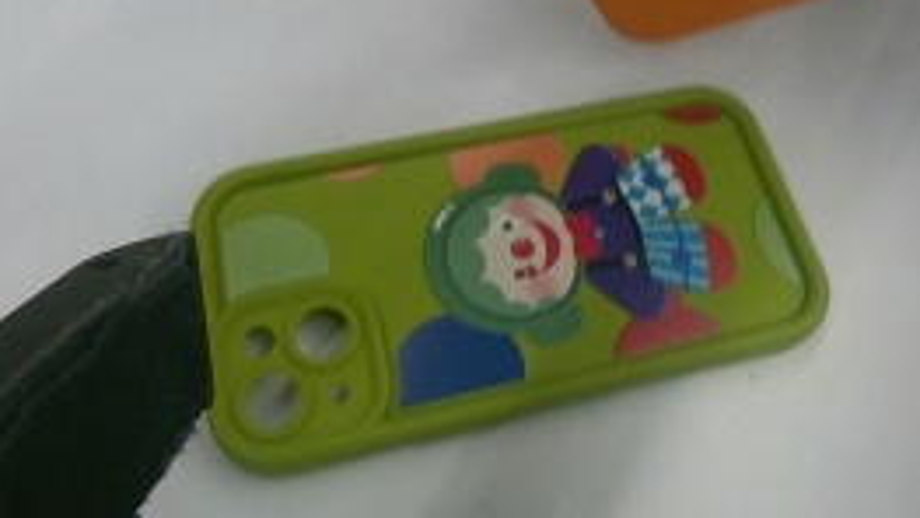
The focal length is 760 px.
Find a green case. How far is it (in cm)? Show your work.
Pixel: (470, 274)
Edges: (473, 127), (529, 408)
Span in pixels = √((529 − 473)² + (408 − 127)²) = 287 px
True span ≈ 7.4 cm
Distance from the camera = focal length × true span / span in pixels = 760 × 7.4 / 287 = 19.6 cm
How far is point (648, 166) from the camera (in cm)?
20.1
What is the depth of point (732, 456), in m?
0.182
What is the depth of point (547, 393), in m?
0.174
